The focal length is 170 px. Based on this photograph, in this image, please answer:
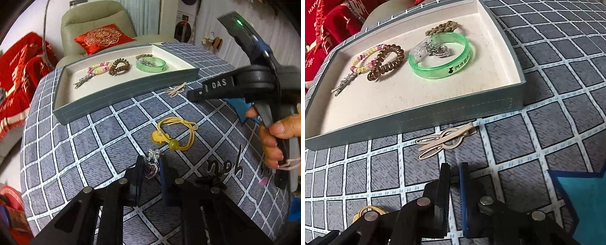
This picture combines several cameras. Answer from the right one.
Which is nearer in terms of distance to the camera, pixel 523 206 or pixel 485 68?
pixel 523 206

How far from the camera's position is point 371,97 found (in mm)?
195

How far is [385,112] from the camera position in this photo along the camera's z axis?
0.577ft

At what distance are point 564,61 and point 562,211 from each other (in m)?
0.157

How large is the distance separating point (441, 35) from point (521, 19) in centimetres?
13.0

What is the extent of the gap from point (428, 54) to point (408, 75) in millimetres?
39

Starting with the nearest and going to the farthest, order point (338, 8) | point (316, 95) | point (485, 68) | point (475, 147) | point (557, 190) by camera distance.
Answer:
1. point (557, 190)
2. point (475, 147)
3. point (485, 68)
4. point (316, 95)
5. point (338, 8)

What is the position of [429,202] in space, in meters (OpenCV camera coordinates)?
(-0.013, 0.039, 0.077)

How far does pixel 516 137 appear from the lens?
131 mm

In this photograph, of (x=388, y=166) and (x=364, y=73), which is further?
(x=364, y=73)

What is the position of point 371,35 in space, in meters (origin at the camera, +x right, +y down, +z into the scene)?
(-0.154, -0.162, 0.256)

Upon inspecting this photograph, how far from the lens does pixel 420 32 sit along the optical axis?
0.812ft

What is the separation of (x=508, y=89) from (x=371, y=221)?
0.378 ft

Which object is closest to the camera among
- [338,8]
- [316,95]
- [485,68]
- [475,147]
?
[475,147]

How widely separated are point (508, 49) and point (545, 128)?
0.076 m

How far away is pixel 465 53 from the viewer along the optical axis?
6.72 inches

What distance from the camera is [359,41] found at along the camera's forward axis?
260 millimetres

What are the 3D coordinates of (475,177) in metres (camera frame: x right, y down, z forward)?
(0.015, 0.042, 0.124)

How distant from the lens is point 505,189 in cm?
11.4

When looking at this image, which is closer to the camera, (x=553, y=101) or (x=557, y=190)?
(x=557, y=190)

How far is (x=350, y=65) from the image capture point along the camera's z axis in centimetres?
26.5

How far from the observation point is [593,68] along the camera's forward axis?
0.467ft

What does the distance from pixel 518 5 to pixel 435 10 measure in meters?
0.151
